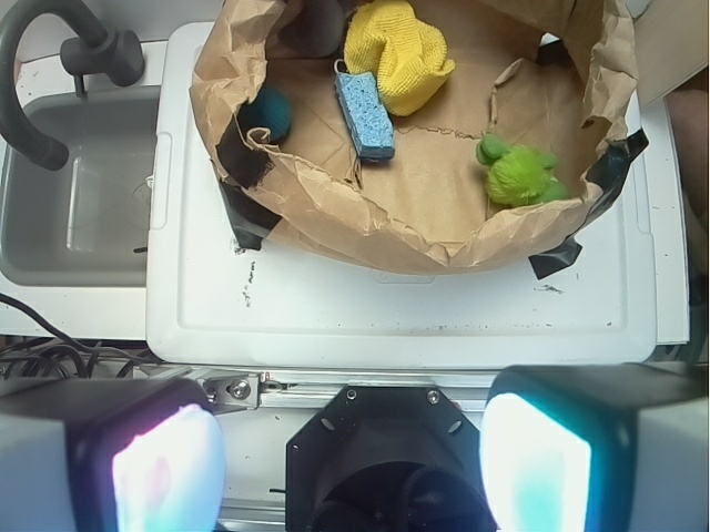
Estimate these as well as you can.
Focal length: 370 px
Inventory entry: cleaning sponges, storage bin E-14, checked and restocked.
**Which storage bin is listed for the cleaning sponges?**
Bin E-14

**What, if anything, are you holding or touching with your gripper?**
I'm not holding or touching anything.

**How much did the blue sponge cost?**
I can't tell the sponge's price from a photo.

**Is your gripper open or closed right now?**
My gripper is open, with its two fingers wide apart.

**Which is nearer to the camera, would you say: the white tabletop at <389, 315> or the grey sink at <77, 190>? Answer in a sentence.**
It looks like the white tabletop is nearer.

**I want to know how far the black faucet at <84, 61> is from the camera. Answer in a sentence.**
It's 29 centimetres away.

